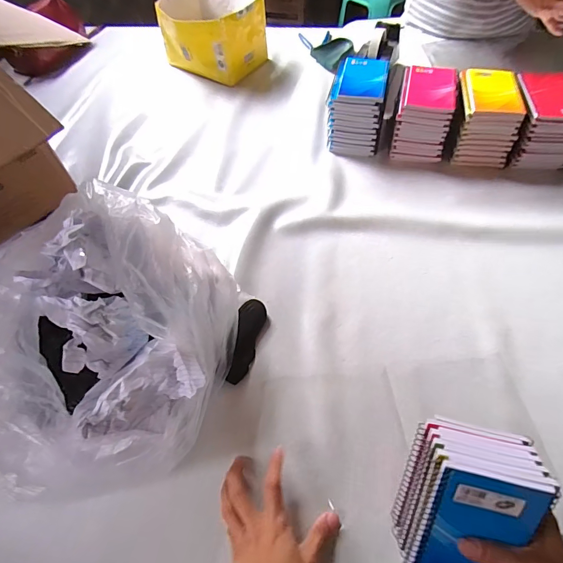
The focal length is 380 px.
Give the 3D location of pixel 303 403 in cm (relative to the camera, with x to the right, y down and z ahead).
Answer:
(2.7, 15.5, 49.7)

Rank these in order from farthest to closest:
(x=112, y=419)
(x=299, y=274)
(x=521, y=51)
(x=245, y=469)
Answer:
(x=521, y=51)
(x=299, y=274)
(x=245, y=469)
(x=112, y=419)

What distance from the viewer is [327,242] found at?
0.64 metres

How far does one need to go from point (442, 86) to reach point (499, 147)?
5.84 inches

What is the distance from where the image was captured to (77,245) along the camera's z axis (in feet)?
1.49

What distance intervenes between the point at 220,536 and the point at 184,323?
23.3 centimetres

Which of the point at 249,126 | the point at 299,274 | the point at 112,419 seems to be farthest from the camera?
the point at 249,126

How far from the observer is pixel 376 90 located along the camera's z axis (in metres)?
0.67

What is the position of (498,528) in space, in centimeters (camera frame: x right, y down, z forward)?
(17.8, 20.2, 32.7)

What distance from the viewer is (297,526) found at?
0.42 metres

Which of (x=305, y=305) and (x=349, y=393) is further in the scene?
(x=305, y=305)

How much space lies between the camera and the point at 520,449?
0.34 metres

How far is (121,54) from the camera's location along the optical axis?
0.99 m

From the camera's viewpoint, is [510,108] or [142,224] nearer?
[142,224]

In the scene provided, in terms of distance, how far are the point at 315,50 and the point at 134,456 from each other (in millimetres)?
927

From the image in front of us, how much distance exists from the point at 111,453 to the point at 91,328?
14.8 cm

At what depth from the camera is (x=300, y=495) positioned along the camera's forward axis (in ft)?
1.45

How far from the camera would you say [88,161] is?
2.460 feet

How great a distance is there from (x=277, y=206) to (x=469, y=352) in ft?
1.25

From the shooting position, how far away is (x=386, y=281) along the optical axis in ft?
1.95

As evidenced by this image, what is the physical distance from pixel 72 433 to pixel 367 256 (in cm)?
46.1

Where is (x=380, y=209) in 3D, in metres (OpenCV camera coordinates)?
(0.171, -0.125, 0.664)

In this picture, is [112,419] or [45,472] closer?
[45,472]
